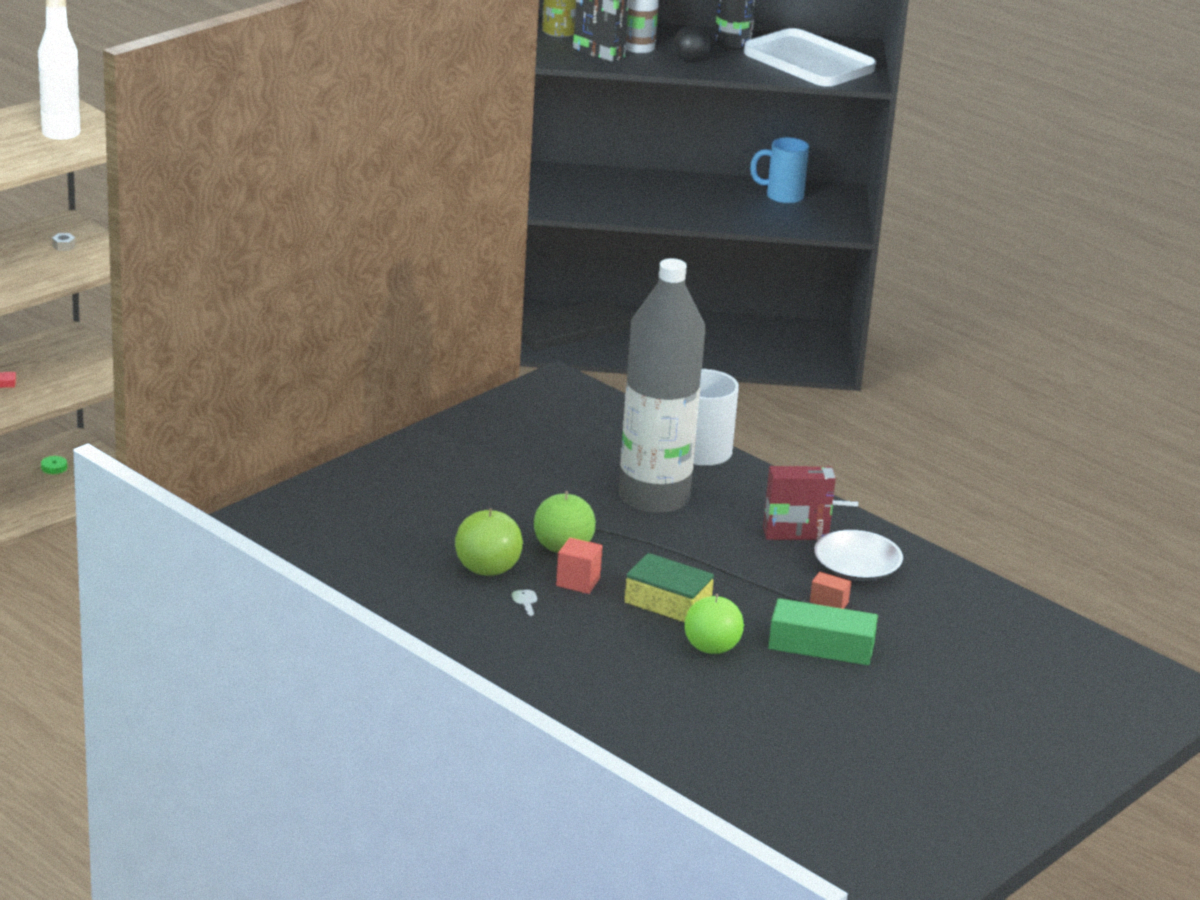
please estimate depth for the key at <525, 600>
Measure in m. Just the number. 3.07
What's the z-distance of the block at <830, 591> from the camera in m? Just the number. 3.09
Let me check the distance from the spot at <102, 42> to the key at <525, 600>. Measure in m. Just the number. 3.75
does the camera sit more than 2 meters from the spot at <693, 379>
Answer yes or no. Yes
Where along the depth axis is the spot at <713, 420>, counting from the camera in m? Just the number. 3.34
Compute the depth of the spot at <102, 42> in camera coordinates. Measure in m. Just the number. 6.46
What distance separates the spot at <745, 734> from the camera in m? Just the number. 2.87
